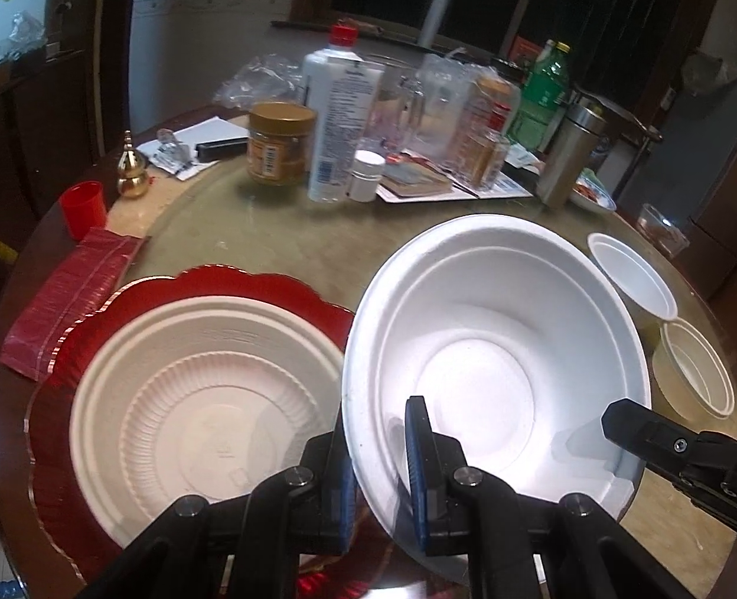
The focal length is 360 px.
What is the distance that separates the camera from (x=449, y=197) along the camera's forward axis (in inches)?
17.99

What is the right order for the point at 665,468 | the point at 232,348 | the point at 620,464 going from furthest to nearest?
the point at 232,348 > the point at 620,464 > the point at 665,468

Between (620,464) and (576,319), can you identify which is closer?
(620,464)

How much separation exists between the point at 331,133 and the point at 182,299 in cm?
22.1

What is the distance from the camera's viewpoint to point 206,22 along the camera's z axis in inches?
43.41

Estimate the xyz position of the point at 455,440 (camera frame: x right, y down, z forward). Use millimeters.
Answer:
(23, 38, 91)

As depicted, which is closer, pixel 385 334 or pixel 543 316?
pixel 385 334

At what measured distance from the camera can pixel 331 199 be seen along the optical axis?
381mm

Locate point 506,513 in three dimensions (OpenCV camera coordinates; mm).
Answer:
(29, 45, 63)

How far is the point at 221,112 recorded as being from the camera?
561 millimetres

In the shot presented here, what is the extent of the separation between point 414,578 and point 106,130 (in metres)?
1.75

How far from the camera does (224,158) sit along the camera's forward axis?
1.475 feet

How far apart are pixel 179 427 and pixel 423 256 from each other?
0.524 feet

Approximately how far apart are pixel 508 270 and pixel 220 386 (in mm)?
166

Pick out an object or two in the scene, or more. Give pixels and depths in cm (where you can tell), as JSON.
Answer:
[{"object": "round marble worktop", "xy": [245, 242], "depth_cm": 34.5}, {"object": "cream plate", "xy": [209, 402], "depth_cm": 18.8}, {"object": "large white foam bowl", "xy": [498, 338], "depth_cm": 15.4}, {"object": "red charger", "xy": [68, 349]}]

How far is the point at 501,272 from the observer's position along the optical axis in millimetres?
139

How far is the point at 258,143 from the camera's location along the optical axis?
0.34 m

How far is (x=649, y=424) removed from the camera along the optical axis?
10.2cm
